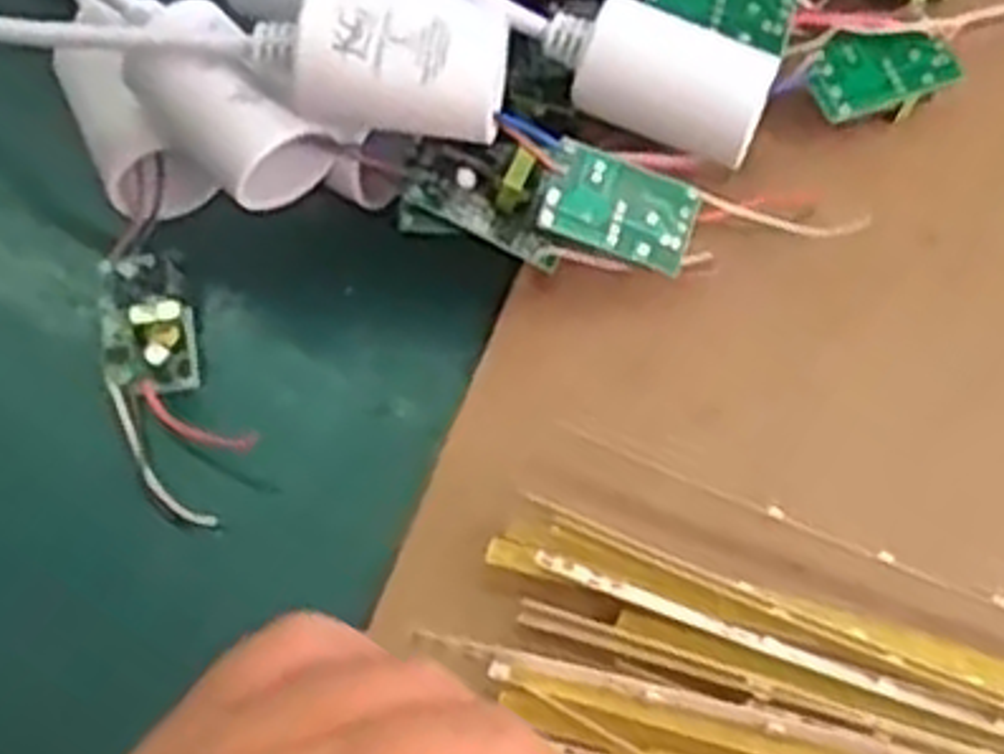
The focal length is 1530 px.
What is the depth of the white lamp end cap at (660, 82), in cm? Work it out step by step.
Edge pixels: (544, 30), (760, 118)
Actual span ≈ 5.4 cm
Span in the image = √((760 − 544)² + (118 − 30)²) = 233 px
Distance from the camera = focal length × actual span ÷ span in the image = 1530 × 5.4 ÷ 233 = 35.5 cm
